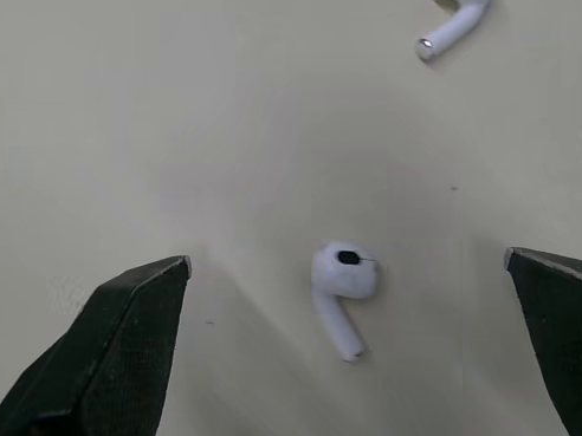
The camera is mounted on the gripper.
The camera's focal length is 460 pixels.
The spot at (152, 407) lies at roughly 7.9 centimetres from the camera.
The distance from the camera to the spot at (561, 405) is 7.8 centimetres.
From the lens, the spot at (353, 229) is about 11.6 centimetres away.
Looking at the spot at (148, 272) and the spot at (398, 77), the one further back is the spot at (398, 77).
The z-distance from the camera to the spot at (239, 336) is 11.6 centimetres.
